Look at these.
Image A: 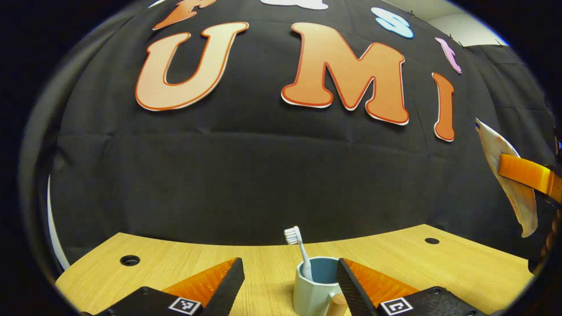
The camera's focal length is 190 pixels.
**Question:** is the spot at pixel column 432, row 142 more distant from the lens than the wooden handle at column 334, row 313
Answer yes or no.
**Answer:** Yes.

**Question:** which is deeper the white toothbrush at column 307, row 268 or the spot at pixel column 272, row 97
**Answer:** The spot at pixel column 272, row 97.

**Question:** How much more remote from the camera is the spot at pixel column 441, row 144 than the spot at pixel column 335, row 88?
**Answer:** 7.6 cm.

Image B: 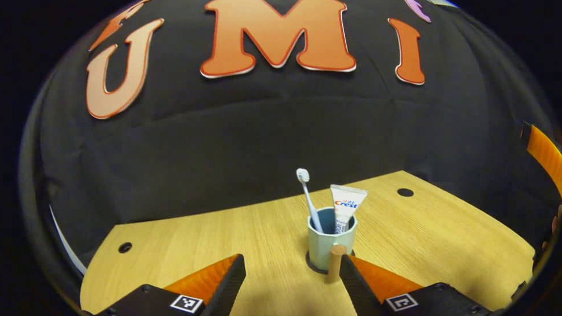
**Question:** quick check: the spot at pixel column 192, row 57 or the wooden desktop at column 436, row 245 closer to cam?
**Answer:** The wooden desktop at column 436, row 245.

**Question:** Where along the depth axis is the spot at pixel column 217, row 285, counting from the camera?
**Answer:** 7.7 cm.

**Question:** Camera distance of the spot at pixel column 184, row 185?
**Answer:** 43.3 cm.

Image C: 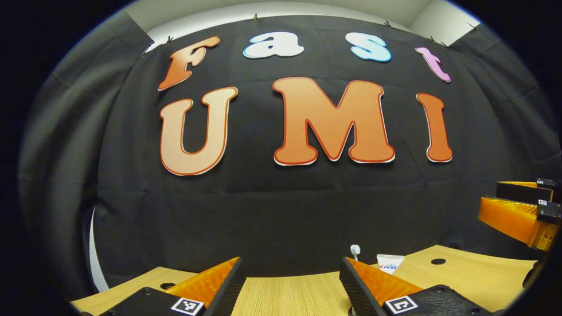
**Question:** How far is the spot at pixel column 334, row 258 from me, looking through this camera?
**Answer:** 40.9 cm.

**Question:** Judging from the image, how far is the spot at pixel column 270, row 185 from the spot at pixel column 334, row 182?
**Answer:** 15.4 cm.

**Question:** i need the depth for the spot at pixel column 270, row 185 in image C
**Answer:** 42.8 cm.

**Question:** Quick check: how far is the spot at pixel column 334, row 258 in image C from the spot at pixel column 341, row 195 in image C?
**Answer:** 20.6 cm.

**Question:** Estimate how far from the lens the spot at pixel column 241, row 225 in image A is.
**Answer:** 41.9 cm.

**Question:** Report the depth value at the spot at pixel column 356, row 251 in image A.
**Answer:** 40.0 cm.

